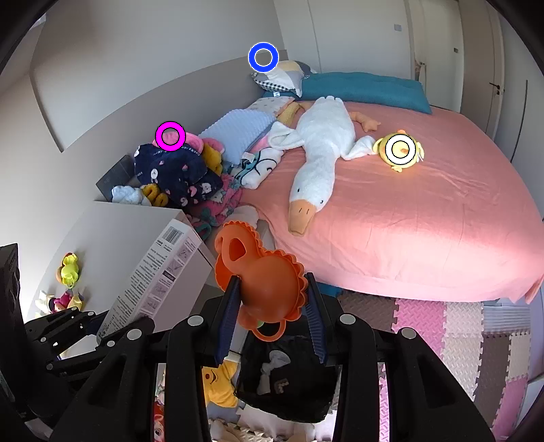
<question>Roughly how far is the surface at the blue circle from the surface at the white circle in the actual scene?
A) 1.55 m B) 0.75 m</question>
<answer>A</answer>
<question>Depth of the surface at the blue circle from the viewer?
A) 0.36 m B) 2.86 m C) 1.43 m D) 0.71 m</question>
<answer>C</answer>
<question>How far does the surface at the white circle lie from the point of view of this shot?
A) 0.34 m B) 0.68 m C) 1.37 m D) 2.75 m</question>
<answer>B</answer>
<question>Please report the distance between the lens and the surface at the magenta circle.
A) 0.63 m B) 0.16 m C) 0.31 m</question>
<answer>A</answer>
